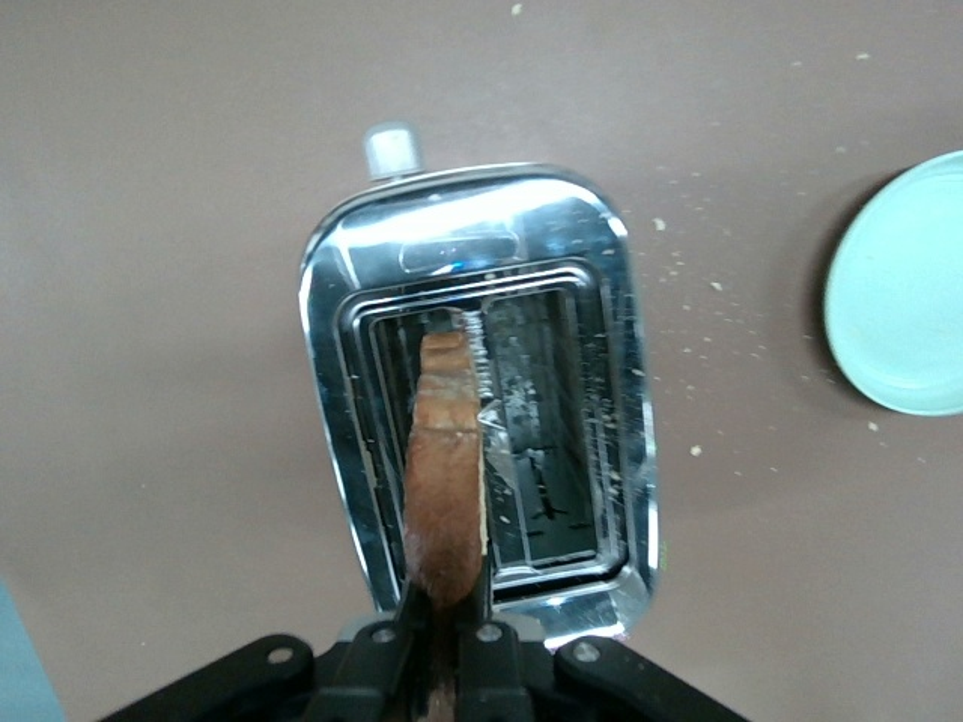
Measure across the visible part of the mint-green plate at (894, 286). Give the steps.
Actual size ~ 17.5 cm
Opposite edges: (893, 181), (893, 408)
Size in the image = 408 - 181 = 227 px
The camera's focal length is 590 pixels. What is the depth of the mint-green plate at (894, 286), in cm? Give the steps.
Depth = focal length * actual size / size in the image = 590 * 17.5 / 227 = 45.5 cm
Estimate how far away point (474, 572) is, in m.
0.136
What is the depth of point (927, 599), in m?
0.529
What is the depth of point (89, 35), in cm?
37.8
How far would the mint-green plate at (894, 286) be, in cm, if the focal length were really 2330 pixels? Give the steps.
Depth = focal length * actual size / size in the image = 2330 * 17.5 / 227 = 179.6 cm
